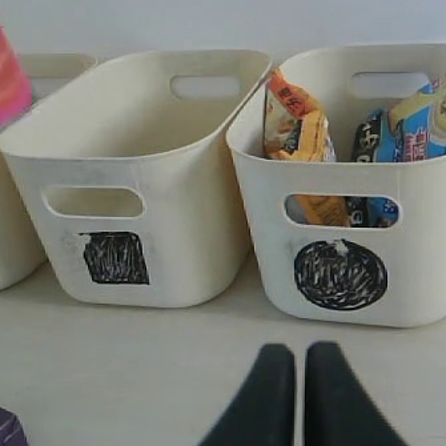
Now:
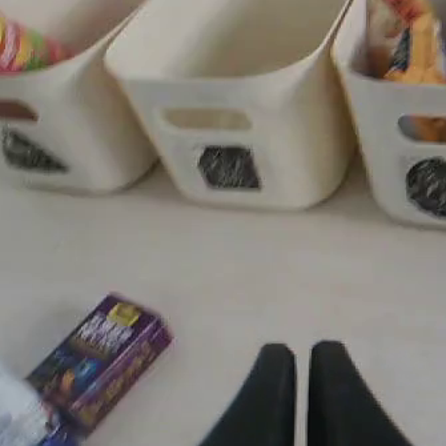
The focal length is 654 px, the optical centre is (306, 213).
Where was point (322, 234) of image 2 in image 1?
[212, 330]
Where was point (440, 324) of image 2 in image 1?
hidden
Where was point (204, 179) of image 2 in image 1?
[88, 272]
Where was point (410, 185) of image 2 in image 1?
[298, 272]
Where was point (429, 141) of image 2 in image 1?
[315, 225]
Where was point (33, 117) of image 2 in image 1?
out of view
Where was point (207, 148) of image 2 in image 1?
[93, 236]
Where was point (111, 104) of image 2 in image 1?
out of view
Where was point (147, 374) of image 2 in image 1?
out of view
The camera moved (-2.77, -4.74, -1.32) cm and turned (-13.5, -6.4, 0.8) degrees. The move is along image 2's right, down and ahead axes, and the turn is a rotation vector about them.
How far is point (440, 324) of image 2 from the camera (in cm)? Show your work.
Match in image 1: hidden, so can't triangulate
Depth by eye: about 43.8 cm
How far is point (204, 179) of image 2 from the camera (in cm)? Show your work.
Match in image 1: (88, 272)
Lens distortion: small
Corrected for the turn = (88, 272) rotated by (13.5, 6.4, -0.8) degrees = (166, 120)
Parallax in y = 120 - 179 = -59 px
Pixels from centre = 120 - 213 = -93 px
Depth = (focal length * move down - pixels from centre * move ahead) / parallax = (654 * (-4.74) - (-93) * (-1.32)) / (-59) = (-3099.96 - 122.76) / (-59) = -3222.72 / (-59) = 54.6 cm
